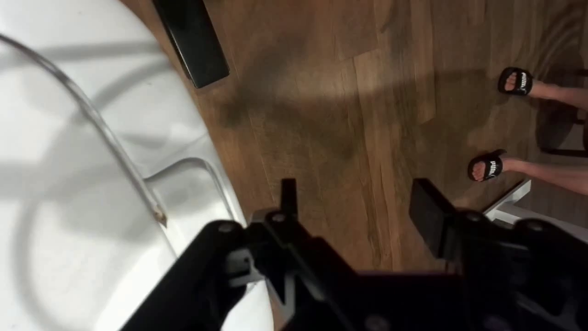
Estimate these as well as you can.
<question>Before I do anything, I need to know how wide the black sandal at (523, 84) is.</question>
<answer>roughly 0.11 meters</answer>
